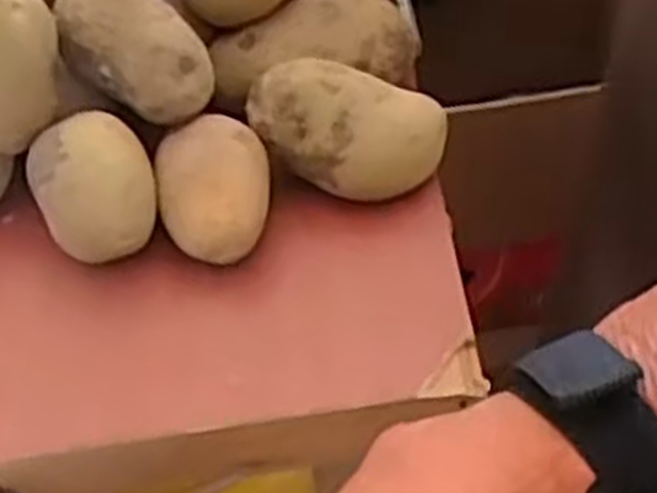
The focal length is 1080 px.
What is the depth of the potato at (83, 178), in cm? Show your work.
Opposite edges: (91, 111), (91, 264)
Actual size ≈ 6.3 cm
Apparent size = 264 - 111 = 153 px
Distance = focal length * actual size / apparent size = 1080 * 6.3 / 153 = 44.5 cm
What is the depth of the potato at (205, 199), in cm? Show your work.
Opposite edges: (214, 114), (214, 265)
Actual size ≈ 6.3 cm
Apparent size = 265 - 114 = 151 px
Distance = focal length * actual size / apparent size = 1080 * 6.3 / 151 = 45.1 cm
